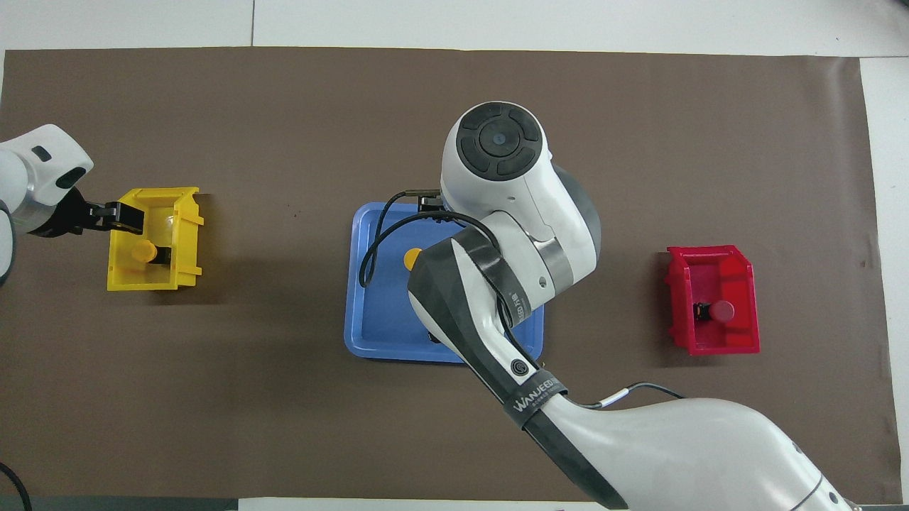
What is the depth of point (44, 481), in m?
0.810
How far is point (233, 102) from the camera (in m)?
0.885
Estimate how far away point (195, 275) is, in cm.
83.6
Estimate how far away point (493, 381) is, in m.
0.383
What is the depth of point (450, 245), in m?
0.428
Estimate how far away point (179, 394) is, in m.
0.821
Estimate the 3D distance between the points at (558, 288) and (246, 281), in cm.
61.4
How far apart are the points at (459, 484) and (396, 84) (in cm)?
71.0
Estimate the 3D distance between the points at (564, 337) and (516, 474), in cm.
24.3
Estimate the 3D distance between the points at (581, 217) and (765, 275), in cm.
61.2
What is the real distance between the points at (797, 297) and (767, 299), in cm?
5.5
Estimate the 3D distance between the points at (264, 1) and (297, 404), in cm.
74.2
